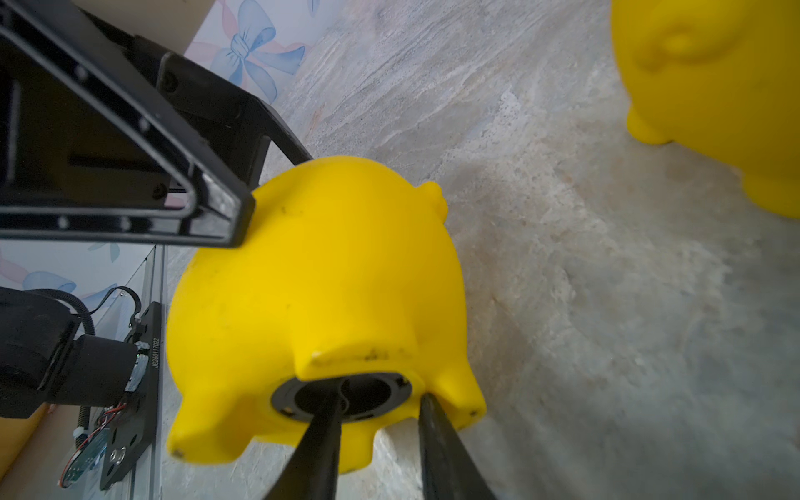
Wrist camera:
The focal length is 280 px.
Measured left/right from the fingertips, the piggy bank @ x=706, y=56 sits 74 mm right.
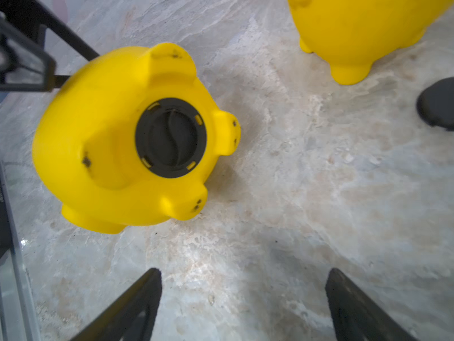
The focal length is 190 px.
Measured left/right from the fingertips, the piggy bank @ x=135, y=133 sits 59 mm left.
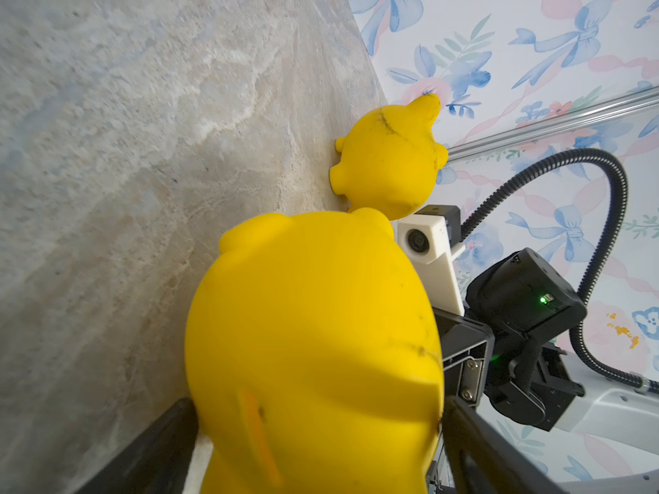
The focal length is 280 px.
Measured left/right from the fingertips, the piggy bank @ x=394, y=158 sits 66 mm right.
